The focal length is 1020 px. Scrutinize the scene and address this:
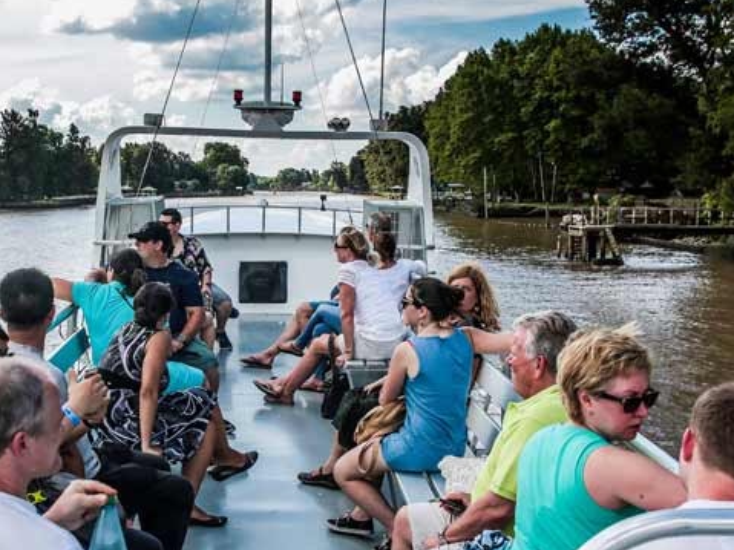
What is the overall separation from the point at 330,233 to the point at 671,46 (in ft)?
132

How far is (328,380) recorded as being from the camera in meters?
8.03

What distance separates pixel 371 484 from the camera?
4.76 meters

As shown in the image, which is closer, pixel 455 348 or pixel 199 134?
pixel 455 348

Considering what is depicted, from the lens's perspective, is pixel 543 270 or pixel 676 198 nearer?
pixel 543 270

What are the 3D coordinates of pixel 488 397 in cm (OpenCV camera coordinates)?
(64, 66, 543)

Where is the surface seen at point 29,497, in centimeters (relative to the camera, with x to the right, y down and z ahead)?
(-95, 62, 281)

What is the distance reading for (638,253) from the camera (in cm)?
4826

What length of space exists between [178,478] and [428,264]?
18.0ft

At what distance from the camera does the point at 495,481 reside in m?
3.07

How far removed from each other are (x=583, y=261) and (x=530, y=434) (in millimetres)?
42120

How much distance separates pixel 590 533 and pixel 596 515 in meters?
0.05

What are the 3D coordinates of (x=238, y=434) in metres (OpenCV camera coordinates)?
(-0.89, 1.11, 6.99)

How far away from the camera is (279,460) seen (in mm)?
6365

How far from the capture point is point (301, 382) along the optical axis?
791 cm

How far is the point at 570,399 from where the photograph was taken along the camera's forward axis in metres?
2.54

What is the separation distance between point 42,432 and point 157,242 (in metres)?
4.18

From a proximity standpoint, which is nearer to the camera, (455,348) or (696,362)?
(455,348)

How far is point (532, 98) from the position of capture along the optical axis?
2724 inches

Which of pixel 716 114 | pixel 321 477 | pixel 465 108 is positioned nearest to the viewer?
pixel 321 477

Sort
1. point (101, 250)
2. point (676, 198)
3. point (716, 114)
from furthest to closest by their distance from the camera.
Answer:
point (676, 198), point (716, 114), point (101, 250)

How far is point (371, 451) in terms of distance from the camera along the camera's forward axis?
4.65 metres

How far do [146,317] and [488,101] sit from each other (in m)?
72.5
